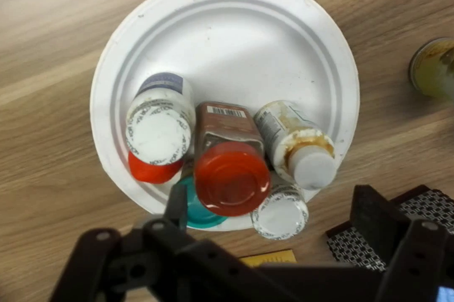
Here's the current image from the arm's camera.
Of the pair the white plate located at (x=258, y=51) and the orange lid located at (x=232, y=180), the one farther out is the white plate.
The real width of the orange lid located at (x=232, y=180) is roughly 4.3 centimetres.
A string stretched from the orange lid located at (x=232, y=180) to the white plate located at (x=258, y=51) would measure 12.3 centimetres.
